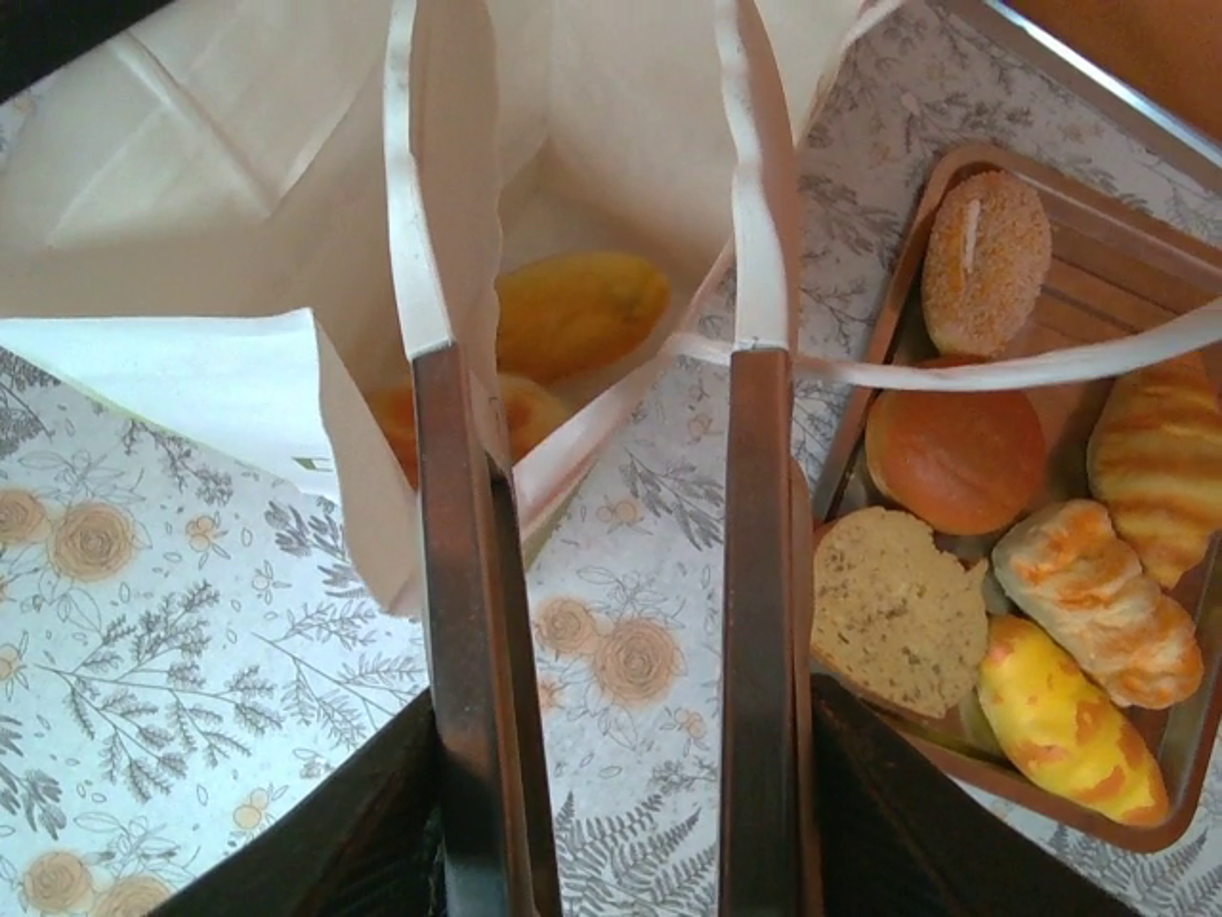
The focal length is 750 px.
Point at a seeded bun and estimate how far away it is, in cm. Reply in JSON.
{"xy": [984, 258], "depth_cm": 38.6}
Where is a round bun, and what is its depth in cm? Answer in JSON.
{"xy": [955, 455], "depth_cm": 36.9}
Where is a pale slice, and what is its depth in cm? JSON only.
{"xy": [894, 608], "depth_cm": 37.8}
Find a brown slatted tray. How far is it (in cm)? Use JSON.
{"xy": [1127, 239], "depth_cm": 45.0}
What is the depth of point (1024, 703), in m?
0.373
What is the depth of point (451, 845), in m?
0.075
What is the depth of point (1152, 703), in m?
0.370
